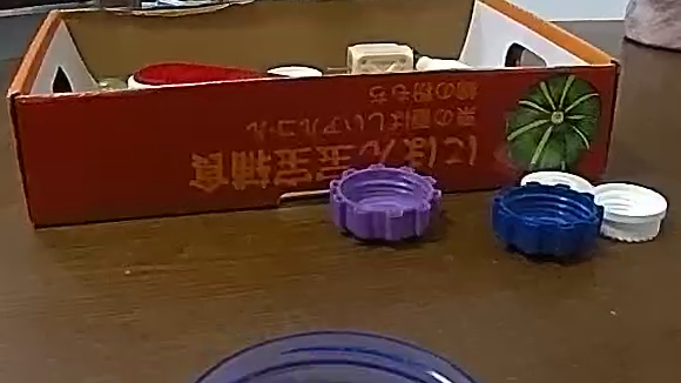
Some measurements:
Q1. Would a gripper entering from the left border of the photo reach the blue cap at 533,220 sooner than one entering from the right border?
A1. no

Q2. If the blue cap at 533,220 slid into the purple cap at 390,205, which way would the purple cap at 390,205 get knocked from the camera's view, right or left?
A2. left

